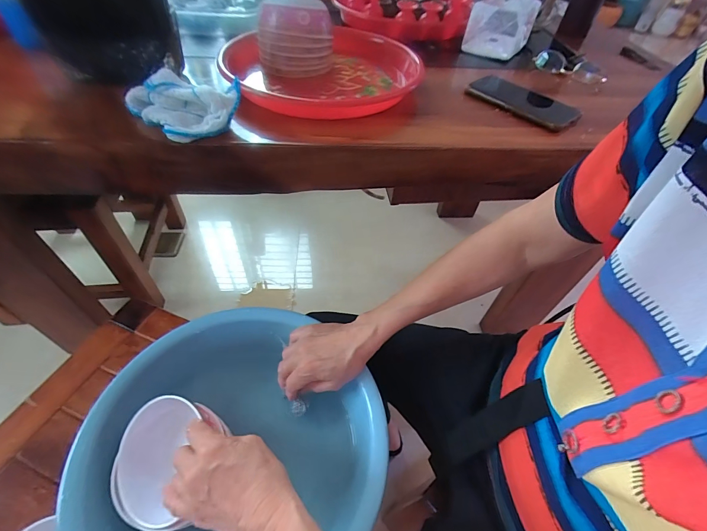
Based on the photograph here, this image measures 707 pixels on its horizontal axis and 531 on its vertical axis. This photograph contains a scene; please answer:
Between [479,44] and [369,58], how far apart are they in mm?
239

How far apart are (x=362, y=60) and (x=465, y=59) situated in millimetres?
227

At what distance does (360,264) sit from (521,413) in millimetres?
945

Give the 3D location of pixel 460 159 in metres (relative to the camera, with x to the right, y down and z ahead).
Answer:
(0.138, -0.137, 0.438)

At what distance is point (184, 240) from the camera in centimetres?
126.5

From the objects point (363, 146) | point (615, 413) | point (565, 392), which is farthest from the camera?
point (363, 146)

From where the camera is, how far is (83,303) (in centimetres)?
81.6

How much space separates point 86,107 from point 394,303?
453 mm

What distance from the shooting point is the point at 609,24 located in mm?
1517

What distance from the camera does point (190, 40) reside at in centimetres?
63.8

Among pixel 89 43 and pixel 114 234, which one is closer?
pixel 89 43

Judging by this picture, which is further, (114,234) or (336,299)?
(336,299)

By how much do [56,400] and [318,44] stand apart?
64.8cm

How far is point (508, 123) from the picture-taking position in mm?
472

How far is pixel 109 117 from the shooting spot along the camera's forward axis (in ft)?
1.358

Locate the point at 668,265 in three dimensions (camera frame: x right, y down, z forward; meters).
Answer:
(0.200, 0.000, 0.215)

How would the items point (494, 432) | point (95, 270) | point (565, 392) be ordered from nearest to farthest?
1. point (565, 392)
2. point (494, 432)
3. point (95, 270)

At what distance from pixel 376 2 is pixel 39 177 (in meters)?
0.686

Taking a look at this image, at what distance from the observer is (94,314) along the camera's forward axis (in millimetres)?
856

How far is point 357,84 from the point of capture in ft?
1.707

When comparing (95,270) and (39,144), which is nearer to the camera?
(39,144)

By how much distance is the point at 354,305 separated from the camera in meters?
1.191

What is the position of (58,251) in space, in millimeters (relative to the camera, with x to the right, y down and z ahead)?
(-822, -39, 945)
